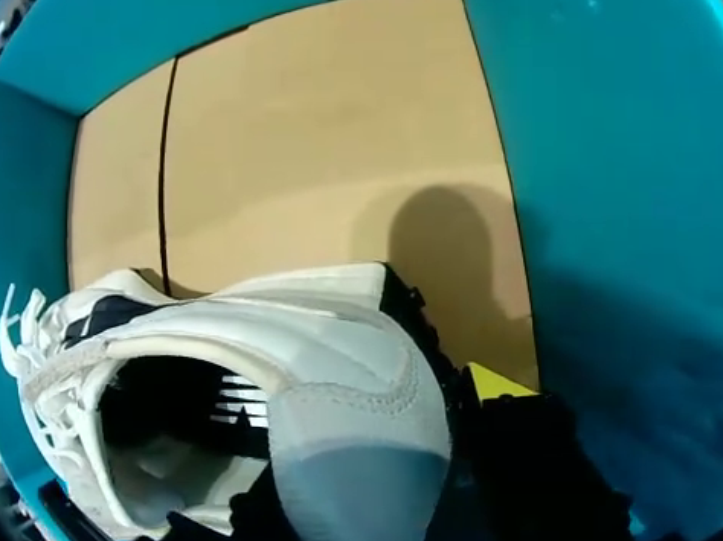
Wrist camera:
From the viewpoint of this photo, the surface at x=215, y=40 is 17.1 centimetres away.
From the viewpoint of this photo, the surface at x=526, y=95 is 10.5 centimetres away.
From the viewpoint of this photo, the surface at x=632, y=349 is 6.7 centimetres away.
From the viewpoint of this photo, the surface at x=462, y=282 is 15.3 centimetres away.
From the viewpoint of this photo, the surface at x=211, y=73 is 17.1 centimetres away.
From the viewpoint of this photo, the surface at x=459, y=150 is 15.1 centimetres away.
